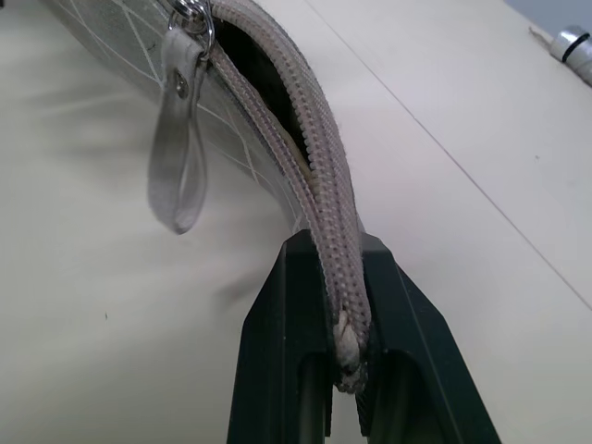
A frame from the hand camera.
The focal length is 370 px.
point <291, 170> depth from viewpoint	7.0 cm
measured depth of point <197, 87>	9.5 cm
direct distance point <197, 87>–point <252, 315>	6.4 cm
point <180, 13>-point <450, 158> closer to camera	point <180, 13>
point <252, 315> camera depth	6.1 cm
